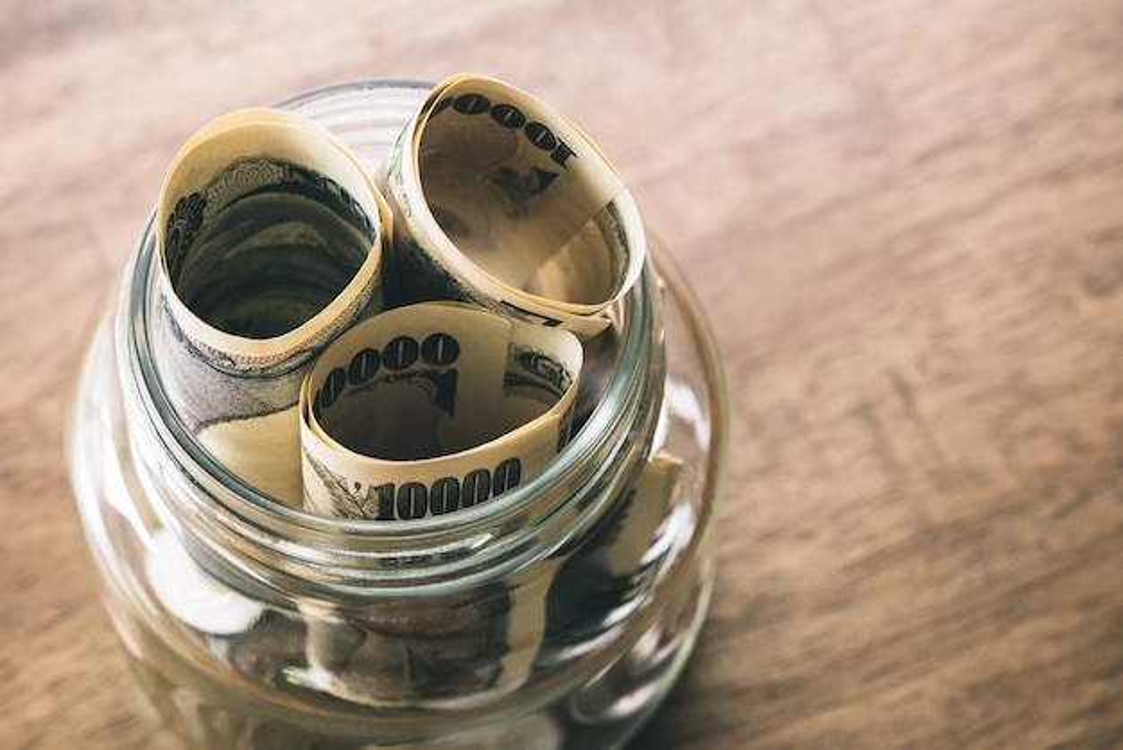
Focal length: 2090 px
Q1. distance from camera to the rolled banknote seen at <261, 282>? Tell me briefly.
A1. The rolled banknote seen at <261, 282> appears at a camera distance of 38.2 cm.

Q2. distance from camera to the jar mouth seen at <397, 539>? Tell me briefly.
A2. The jar mouth seen at <397, 539> appears at a camera distance of 34.1 cm.

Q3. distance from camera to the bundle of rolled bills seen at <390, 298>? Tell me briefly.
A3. The bundle of rolled bills seen at <390, 298> appears at a camera distance of 36.6 cm.

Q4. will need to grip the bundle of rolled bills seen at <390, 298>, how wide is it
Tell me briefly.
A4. The bundle of rolled bills seen at <390, 298> is roughly 8.6 cm across.

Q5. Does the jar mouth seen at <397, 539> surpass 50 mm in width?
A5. yep

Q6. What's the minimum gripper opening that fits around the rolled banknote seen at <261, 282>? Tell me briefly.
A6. The rolled banknote seen at <261, 282> measures 3.8 cm across.

